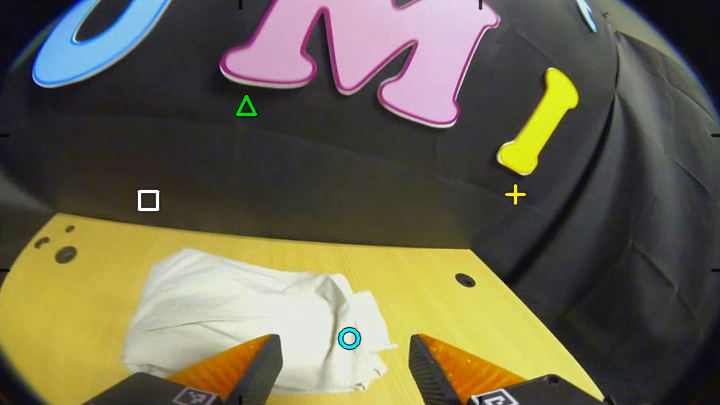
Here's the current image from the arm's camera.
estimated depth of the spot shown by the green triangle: 280 mm
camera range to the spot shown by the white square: 328 mm
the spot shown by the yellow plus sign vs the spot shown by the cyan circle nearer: The spot shown by the cyan circle
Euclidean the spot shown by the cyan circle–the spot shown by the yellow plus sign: 527 mm
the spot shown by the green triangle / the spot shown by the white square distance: 251 mm
